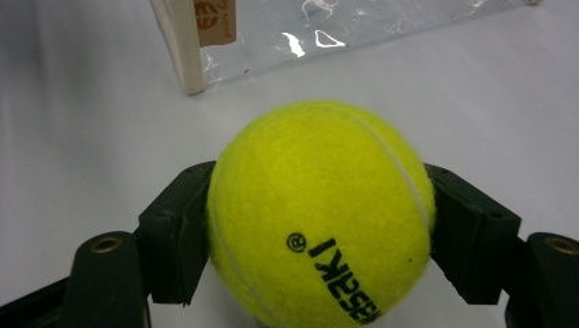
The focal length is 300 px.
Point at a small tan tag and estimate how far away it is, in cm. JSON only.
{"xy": [213, 21], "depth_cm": 12.8}
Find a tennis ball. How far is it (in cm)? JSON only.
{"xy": [318, 216], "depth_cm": 6.5}
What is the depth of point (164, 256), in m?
0.066
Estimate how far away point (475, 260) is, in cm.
7.0
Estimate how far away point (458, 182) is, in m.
0.083
